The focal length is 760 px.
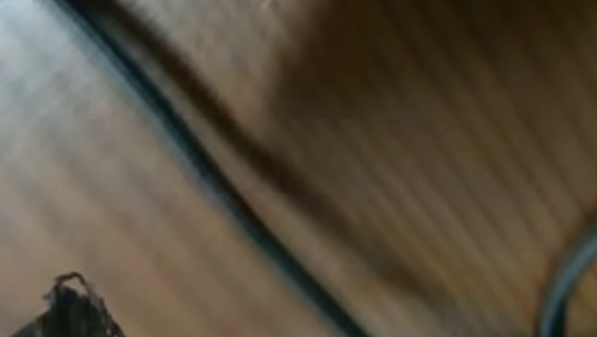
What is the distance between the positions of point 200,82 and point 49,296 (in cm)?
6.0

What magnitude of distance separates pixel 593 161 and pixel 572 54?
0.071 feet

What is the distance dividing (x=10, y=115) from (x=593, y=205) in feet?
0.326

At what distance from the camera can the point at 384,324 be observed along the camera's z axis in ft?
0.497

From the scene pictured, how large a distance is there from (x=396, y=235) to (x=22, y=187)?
0.066 meters

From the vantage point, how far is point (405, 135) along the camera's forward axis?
123 millimetres

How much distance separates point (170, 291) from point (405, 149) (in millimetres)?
56

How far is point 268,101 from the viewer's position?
0.121 meters

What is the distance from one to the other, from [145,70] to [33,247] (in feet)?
0.153

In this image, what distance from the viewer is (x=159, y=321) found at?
6.15 inches

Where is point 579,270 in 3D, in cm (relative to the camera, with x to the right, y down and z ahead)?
(5.2, 1.9, 13.9)

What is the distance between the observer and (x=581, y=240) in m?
0.134

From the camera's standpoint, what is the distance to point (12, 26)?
4.56 inches

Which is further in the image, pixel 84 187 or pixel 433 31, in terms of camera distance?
pixel 84 187

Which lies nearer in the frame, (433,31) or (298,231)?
(433,31)

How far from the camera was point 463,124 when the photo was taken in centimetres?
12.0

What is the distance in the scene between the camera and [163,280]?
0.148 m

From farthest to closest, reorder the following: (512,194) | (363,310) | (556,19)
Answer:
(363,310), (512,194), (556,19)

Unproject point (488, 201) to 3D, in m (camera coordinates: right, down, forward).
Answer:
(0.033, 0.006, 0.130)

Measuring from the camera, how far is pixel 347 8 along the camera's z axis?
109mm

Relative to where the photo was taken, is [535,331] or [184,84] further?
[535,331]

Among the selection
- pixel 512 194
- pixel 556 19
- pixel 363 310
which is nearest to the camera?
pixel 556 19

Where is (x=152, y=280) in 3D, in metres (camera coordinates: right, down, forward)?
(-0.027, 0.021, 0.149)
